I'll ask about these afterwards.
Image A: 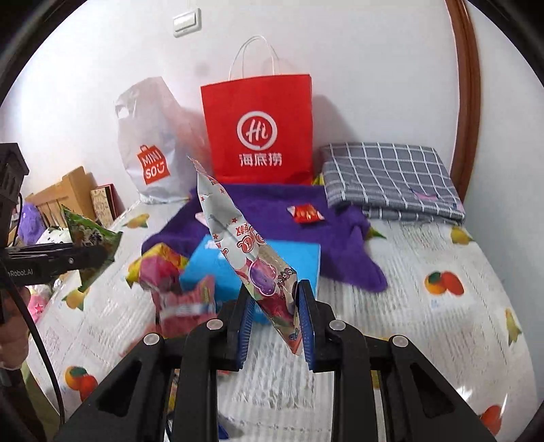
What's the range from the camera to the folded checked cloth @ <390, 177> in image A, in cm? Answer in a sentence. The depth is 41.2 cm.
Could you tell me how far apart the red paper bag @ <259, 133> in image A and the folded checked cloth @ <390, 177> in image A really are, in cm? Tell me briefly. Approximately 30.3 cm.
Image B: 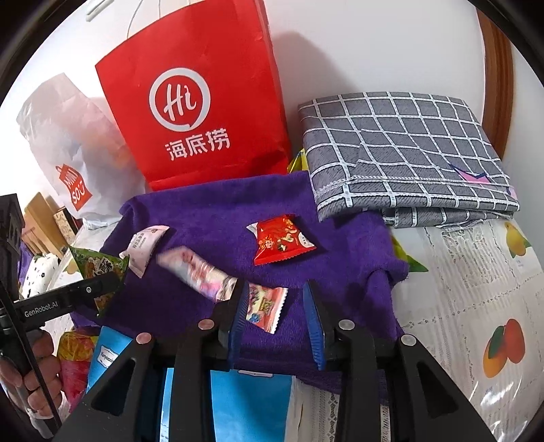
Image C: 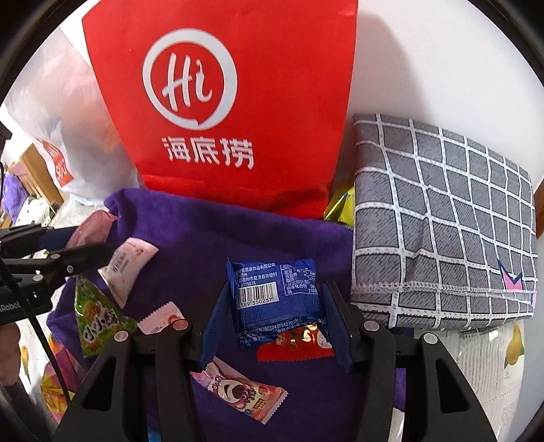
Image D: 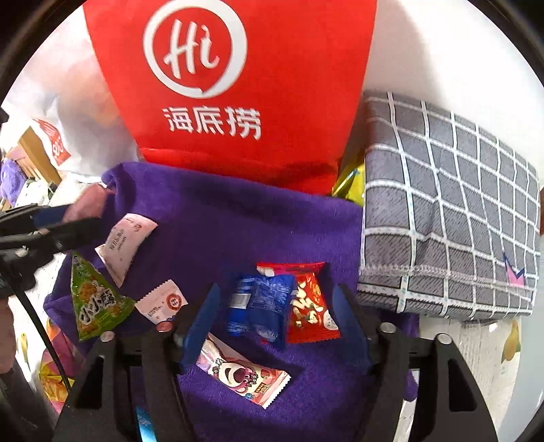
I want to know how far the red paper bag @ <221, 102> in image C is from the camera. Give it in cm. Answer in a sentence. It's 12.1 cm away.
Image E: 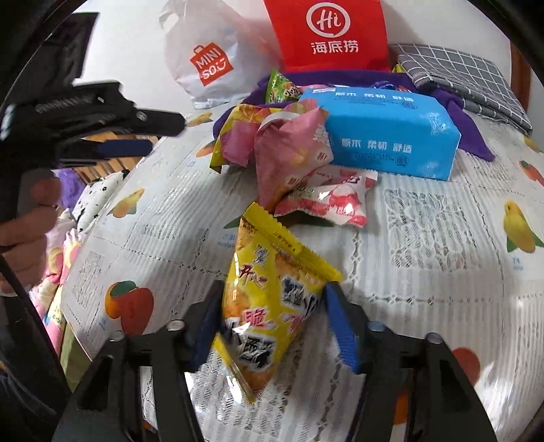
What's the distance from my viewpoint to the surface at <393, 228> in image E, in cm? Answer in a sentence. I'd say 13.5 cm.
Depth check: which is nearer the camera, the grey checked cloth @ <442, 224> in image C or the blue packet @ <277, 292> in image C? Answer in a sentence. The blue packet is nearer the lens.
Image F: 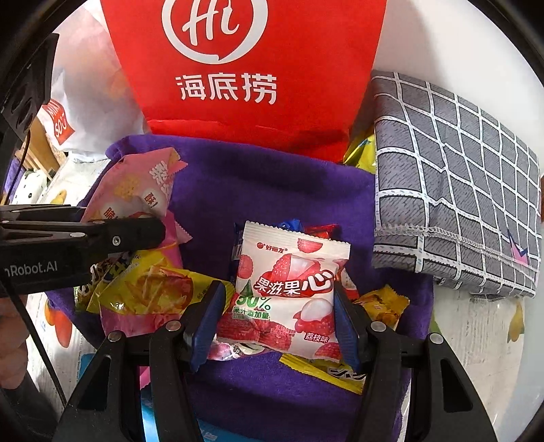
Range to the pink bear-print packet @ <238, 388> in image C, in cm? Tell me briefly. 11.4 cm or so.
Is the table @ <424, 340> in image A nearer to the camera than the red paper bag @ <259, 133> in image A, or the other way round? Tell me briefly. The table.
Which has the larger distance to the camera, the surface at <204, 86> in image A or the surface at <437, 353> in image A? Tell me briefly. Looks like the surface at <204, 86> in image A.
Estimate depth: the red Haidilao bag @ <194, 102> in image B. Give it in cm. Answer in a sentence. It's roughly 19.3 cm from the lens.
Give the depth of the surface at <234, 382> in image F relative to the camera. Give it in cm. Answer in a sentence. It's about 12.0 cm away.
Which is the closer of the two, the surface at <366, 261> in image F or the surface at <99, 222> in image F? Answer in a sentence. The surface at <99, 222> in image F is closer.
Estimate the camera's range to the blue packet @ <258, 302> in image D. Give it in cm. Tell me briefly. 13.5 cm.
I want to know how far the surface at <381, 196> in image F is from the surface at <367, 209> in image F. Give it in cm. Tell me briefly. Looks like 2.1 cm.
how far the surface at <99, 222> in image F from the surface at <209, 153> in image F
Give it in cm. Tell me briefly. Looks like 13.0 cm.
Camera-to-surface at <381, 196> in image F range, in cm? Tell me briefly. Close to 14.0 cm.
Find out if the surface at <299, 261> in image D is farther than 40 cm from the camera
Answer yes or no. No.
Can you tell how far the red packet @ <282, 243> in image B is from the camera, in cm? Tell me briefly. 18.8 cm or so.
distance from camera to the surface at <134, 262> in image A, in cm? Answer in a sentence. The depth is 31.7 cm.
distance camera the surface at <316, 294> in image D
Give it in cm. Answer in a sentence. Its depth is about 14.4 cm.
